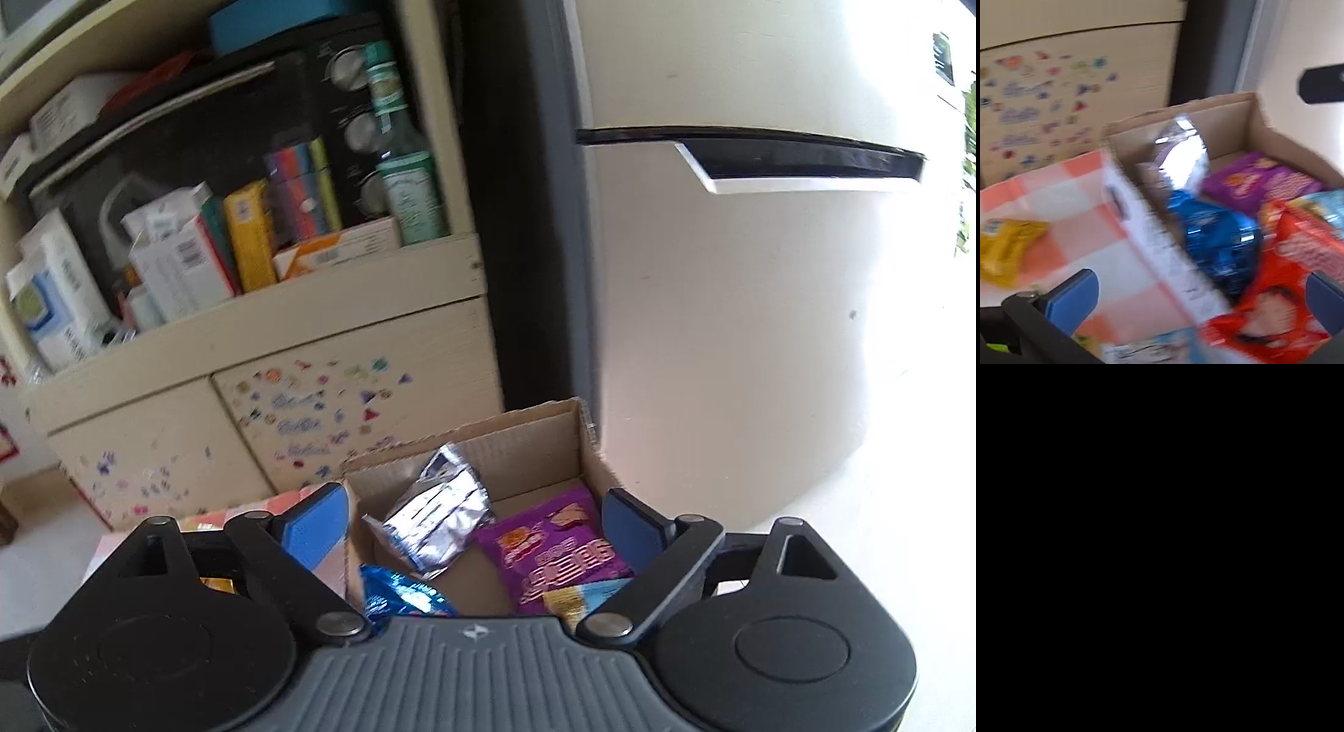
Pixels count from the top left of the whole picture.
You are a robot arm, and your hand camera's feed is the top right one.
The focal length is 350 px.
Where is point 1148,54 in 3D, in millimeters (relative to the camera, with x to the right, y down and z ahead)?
(-19, -153, 406)

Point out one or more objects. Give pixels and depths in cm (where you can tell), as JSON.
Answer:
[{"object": "cardboard box", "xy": [1249, 120], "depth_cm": 40.8}, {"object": "silver packet", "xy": [1180, 157], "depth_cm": 32.1}, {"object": "red snack packet", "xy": [1302, 279]}, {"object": "checked cloth", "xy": [1056, 200], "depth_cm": 36.1}, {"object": "printed packet", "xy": [1153, 350], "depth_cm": 23.1}, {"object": "purple packet", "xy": [1253, 180], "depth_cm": 34.1}]

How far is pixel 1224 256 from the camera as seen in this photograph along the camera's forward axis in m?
0.228

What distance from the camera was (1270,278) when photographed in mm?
185

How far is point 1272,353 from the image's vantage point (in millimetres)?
166

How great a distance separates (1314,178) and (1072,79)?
283 millimetres

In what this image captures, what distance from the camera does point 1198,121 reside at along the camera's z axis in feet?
1.194

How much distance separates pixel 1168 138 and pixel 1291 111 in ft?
0.748

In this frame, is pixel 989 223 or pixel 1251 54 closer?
pixel 989 223

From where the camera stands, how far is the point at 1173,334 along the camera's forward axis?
0.811 feet

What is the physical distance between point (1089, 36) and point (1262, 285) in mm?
299

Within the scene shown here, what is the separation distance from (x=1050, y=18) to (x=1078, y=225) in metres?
0.205

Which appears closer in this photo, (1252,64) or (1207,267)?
(1207,267)

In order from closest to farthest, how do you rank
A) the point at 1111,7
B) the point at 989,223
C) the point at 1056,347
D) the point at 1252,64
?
1. the point at 1056,347
2. the point at 989,223
3. the point at 1111,7
4. the point at 1252,64

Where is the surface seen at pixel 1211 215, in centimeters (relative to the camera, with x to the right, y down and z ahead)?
(3.6, 2.4, 25.1)

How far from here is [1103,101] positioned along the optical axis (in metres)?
0.413

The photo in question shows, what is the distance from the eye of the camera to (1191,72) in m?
0.529

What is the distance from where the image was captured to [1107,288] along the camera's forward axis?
0.924 feet
